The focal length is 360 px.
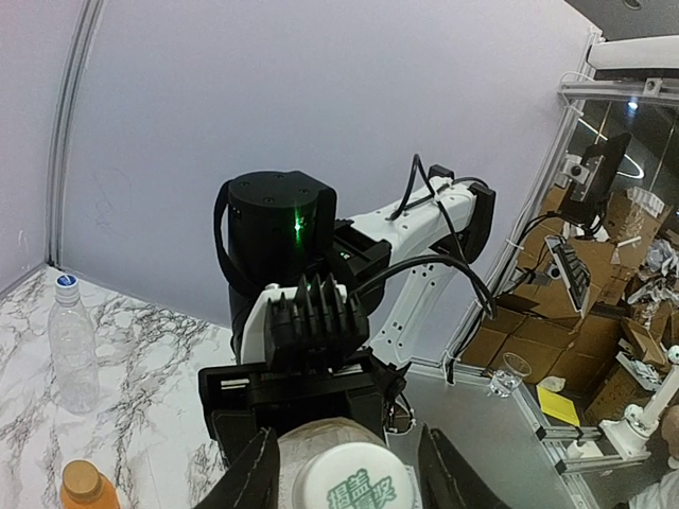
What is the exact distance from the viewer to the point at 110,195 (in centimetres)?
65.2

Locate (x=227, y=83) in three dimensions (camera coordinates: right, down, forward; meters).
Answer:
(-0.221, -0.333, 0.589)

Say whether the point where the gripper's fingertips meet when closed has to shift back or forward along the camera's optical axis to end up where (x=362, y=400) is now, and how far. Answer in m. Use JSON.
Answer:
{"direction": "forward", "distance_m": 0.083}

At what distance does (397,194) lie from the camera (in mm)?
692

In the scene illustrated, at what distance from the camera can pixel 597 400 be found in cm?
226.5

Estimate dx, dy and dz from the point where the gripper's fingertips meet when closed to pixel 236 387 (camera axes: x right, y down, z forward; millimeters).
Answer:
(-58, 13, 80)

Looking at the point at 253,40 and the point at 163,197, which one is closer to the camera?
the point at 253,40

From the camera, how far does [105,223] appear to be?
0.674 meters

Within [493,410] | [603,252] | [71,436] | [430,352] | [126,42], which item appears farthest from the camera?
[603,252]

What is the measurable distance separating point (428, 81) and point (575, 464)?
880 mm

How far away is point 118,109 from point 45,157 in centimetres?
20.0

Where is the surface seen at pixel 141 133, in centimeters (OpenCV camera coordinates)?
(-41.1, -25.8, 60.9)

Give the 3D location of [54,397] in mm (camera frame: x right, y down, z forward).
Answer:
(-434, 202, 384)

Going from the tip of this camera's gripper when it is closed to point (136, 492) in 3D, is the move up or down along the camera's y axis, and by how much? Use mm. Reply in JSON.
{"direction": "down", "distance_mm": 235}

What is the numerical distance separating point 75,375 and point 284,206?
39.9 centimetres

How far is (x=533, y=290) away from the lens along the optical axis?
213.2 cm

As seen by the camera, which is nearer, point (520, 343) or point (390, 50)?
point (390, 50)

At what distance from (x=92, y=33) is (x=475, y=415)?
1.176 metres

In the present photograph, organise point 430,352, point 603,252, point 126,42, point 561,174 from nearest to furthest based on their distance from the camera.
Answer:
point 126,42
point 561,174
point 430,352
point 603,252

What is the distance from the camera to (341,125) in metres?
0.634

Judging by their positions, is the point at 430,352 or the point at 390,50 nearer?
the point at 390,50

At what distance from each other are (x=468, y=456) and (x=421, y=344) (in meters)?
0.307

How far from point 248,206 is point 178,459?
1.329ft

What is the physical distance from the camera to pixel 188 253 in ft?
2.337

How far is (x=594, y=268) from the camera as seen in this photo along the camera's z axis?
2.228m

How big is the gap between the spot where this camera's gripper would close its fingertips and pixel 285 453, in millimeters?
32

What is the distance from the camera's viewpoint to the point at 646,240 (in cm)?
218.7
